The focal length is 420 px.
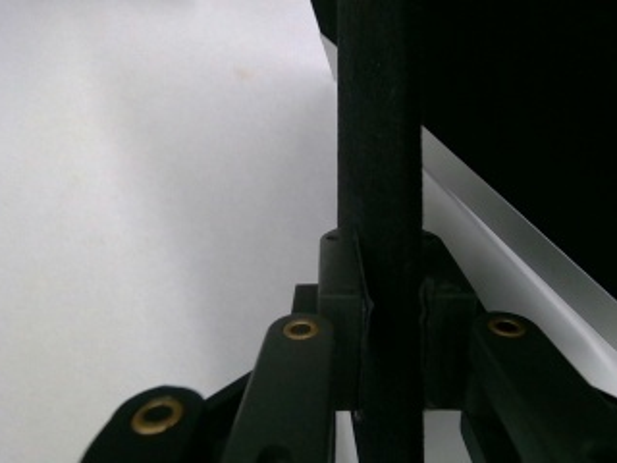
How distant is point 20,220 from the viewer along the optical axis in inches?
6.60

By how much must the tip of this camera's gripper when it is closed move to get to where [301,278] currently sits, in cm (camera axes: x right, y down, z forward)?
(-2.0, 0.8, 3.9)

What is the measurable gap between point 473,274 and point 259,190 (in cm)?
8.7

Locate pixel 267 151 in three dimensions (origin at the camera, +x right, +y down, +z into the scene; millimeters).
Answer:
(-17, -33, 174)

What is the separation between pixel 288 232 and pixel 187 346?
53mm

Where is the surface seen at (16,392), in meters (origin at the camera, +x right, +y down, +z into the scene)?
(-0.094, 0.052, 0.141)

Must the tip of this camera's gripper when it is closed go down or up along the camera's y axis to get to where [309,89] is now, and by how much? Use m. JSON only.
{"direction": "up", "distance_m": 0.071}

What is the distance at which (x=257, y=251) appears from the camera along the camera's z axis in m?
0.16

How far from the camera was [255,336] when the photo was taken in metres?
0.14

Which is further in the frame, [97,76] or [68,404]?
[97,76]

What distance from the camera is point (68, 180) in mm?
174

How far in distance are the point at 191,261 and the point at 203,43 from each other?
4.31 inches

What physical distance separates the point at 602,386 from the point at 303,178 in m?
0.13

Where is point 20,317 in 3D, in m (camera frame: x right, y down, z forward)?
(-0.099, 0.030, 0.152)

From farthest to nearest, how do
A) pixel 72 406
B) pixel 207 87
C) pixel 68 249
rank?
pixel 207 87
pixel 68 249
pixel 72 406

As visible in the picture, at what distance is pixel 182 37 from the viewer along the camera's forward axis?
0.20 meters

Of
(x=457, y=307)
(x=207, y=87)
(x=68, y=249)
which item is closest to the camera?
(x=457, y=307)

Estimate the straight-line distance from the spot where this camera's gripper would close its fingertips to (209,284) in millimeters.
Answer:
67

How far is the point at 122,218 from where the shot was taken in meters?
0.17

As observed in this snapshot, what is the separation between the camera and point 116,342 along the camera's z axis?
14.6 centimetres

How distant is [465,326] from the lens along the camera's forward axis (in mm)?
74

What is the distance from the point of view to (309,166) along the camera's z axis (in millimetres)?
169

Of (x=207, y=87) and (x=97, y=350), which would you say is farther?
(x=207, y=87)

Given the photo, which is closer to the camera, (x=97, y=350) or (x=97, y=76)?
(x=97, y=350)

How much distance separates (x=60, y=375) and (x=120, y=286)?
33 mm

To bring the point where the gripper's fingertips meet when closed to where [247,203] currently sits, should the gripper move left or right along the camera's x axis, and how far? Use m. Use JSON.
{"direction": "left", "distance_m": 0.041}

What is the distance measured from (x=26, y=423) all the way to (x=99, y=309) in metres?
0.04
